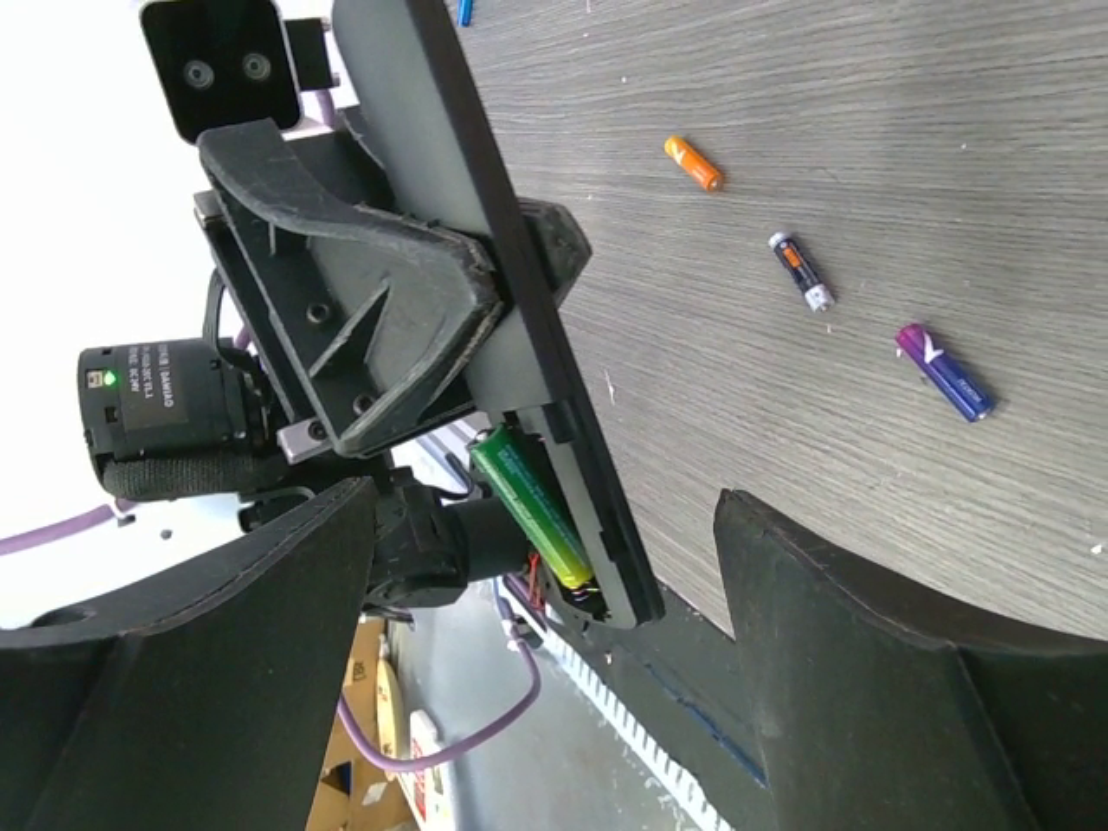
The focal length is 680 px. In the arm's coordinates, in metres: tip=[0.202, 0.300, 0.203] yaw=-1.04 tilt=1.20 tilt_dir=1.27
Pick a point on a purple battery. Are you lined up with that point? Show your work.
Purple battery: at (940, 367)
Where the gripper would land, going straight down: (567, 493)
Gap right in the image ≈ -0.017 m (measured in the arm's xy plane; from this camera angle, the point appears right of the landing spot)
Gap up in the image ≈ 0.025 m
Image right, in the arm's axes = (cos(yaw), sin(yaw)) = (cos(-1.04), sin(-1.04)) = (0.506, -0.862)
Image up, in the arm's axes = (-sin(yaw), cos(yaw)) = (0.862, 0.506)
Move = gap right · image right + gap up · image up = -0.017 · (0.506, -0.862) + 0.025 · (0.862, 0.506) = (0.013, 0.027) m
Target = tip + move = (0.202, 0.300) + (0.013, 0.027) = (0.215, 0.327) m
Distance to move = √(0.013² + 0.027²) = 0.030 m
Lined up (within 0.02 m)? 0.030 ≥ 0.02, so no
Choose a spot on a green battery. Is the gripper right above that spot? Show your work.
Green battery: at (497, 457)
Where the gripper would land, going straight down: (567, 493)
Gap right in the image ≈ -0.011 m
Gap up in the image ≈ 0.007 m
Image right, in the arm's axes = (cos(yaw), sin(yaw)) = (cos(-1.04), sin(-1.04)) = (0.506, -0.862)
Image up, in the arm's axes = (-sin(yaw), cos(yaw)) = (0.862, 0.506)
Move = gap right · image right + gap up · image up = -0.011 · (0.506, -0.862) + 0.007 · (0.862, 0.506) = (0.000, 0.013) m
Target = tip + move = (0.202, 0.300) + (0.000, 0.013) = (0.202, 0.313) m
Distance to move = √(0.000² + 0.013²) = 0.013 m
Lined up (within 0.02 m)? 0.013 < 0.02, so yes
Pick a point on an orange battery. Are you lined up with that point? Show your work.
Orange battery: at (679, 151)
Where the gripper would land, going straight down: (567, 493)
Gap right in the image ≈ -0.158 m (measured in the arm's xy plane; from this camera angle, the point appears right of the landing spot)
Gap up in the image ≈ 0.132 m
Image right, in the arm's axes = (cos(yaw), sin(yaw)) = (cos(-1.04), sin(-1.04)) = (0.506, -0.862)
Image up, in the arm's axes = (-sin(yaw), cos(yaw)) = (0.862, 0.506)
Move = gap right · image right + gap up · image up = -0.158 · (0.506, -0.862) + 0.132 · (0.862, 0.506) = (0.034, 0.203) m
Target = tip + move = (0.202, 0.300) + (0.034, 0.203) = (0.236, 0.503) m
Distance to move = √(0.034² + 0.203²) = 0.206 m
Lined up (within 0.02 m)? 0.206 ≥ 0.02, so no
